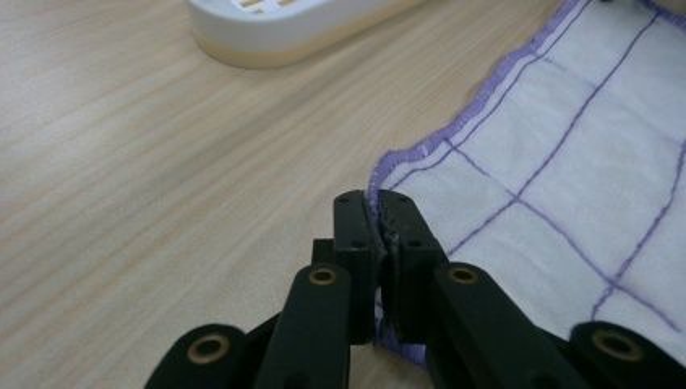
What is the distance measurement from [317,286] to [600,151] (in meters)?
0.144

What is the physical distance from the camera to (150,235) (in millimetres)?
118

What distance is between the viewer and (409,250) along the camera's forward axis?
7.4 cm

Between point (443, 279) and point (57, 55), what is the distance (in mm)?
189

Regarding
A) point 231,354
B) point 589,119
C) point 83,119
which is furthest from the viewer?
point 589,119

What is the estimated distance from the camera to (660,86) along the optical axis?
0.590ft

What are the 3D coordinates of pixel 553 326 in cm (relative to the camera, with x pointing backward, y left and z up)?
(-9.3, -5.6, -3.5)

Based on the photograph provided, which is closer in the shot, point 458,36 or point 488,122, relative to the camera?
point 488,122

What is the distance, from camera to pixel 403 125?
0.154 m

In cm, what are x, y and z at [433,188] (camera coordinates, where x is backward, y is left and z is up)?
(-12.1, -3.1, 0.2)

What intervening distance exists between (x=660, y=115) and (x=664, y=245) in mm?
89

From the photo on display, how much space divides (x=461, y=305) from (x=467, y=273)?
1.1 cm

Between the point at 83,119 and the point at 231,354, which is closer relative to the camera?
the point at 231,354

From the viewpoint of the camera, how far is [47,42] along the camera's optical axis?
0.161 meters

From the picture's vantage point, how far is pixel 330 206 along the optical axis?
0.429ft

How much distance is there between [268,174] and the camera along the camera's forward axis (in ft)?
0.443

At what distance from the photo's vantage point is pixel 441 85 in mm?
170

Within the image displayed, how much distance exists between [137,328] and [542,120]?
178mm

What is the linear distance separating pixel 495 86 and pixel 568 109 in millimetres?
35

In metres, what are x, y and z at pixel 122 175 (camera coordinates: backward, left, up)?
(-0.129, 0.081, 0.007)

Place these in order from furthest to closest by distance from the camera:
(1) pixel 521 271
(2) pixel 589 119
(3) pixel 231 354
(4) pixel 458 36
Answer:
(4) pixel 458 36 → (2) pixel 589 119 → (1) pixel 521 271 → (3) pixel 231 354

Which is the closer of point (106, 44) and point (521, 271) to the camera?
point (521, 271)

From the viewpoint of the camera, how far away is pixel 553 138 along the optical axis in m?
0.151
